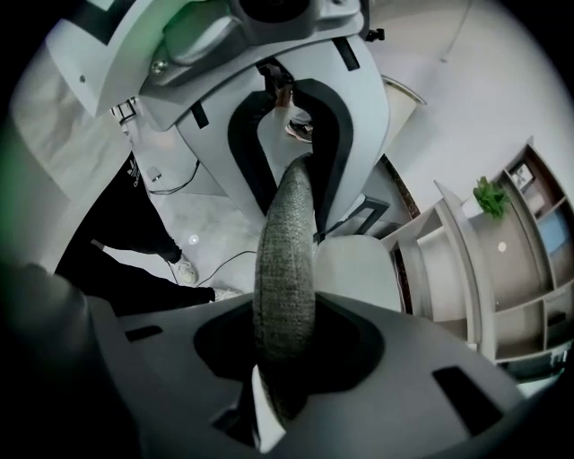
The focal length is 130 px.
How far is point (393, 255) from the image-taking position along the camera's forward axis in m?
1.053

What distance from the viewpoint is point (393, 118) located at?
71.1cm

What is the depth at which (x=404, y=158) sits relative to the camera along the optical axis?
102.2 cm

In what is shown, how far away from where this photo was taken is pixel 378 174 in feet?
3.904

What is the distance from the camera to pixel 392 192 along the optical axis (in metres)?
1.091

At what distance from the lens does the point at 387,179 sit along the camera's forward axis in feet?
3.830

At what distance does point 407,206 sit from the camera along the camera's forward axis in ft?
3.249

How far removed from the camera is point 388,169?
122.0 centimetres

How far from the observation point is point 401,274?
3.102ft

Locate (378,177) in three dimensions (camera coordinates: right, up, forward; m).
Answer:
(0.891, 0.481, 1.162)
